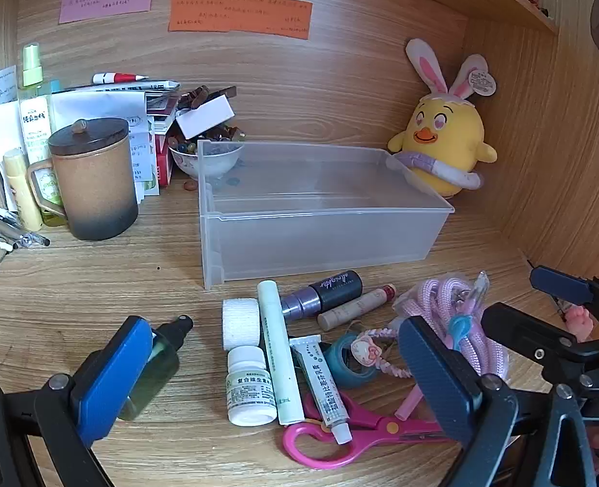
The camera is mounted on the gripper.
Q1. How far away from the viewer does point (x=154, y=323) sit (mm)? Answer in JSON.
A1. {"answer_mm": 210}

Q2. Tell me whether point (x=378, y=85) is closer to the camera than point (x=447, y=273). Answer in JSON.
A2. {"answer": false}

Q3. Is it the case that point (x=175, y=388) is closer to the camera than point (x=189, y=125)? Answer in JSON.
A3. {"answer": true}

Q4. how far away is point (x=504, y=126) from the camera in this shot
(in mm) Answer in JSON.
A4. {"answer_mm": 387}

Q5. Point (x=271, y=162) is how far from the camera (mm)? Answer in JSON.
A5. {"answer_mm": 359}

Q6. So how far is point (x=447, y=273) from point (x=378, y=85) (mm)? Answer in JSON.
A6. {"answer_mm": 337}

